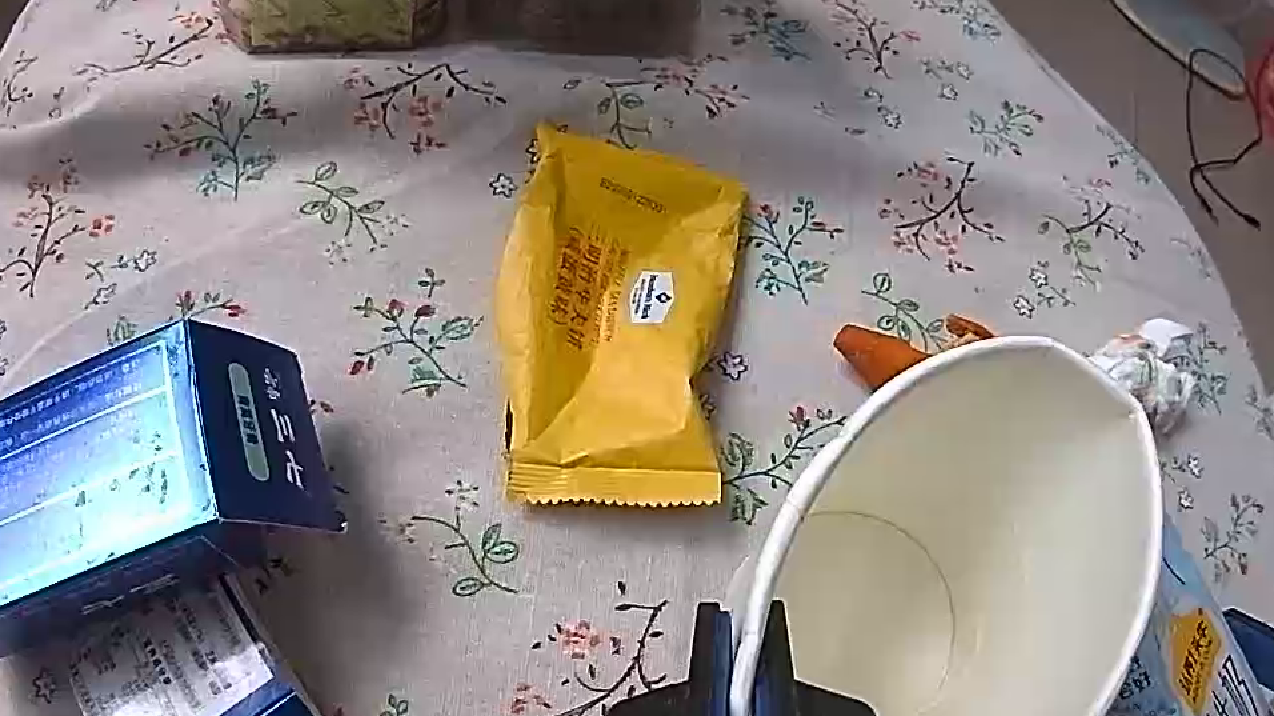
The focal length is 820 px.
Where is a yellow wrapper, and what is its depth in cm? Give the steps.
Pixel: (623, 331)
Opposite edges: (495, 311), (720, 330)
Span in pixels = √((720 − 495)² + (330 − 311)²) = 226 px
Actual span ≈ 6.6 cm
Depth = focal length × actual span / span in pixels = 820 × 6.6 / 226 = 23.9 cm
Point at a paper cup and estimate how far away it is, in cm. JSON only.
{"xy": [968, 562], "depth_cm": 14.6}
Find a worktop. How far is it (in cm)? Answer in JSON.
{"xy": [437, 106], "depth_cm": 24.7}
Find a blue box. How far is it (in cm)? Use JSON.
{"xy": [88, 482], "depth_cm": 13.7}
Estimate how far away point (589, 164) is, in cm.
24.8
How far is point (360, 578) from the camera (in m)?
0.200
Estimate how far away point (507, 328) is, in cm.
22.9
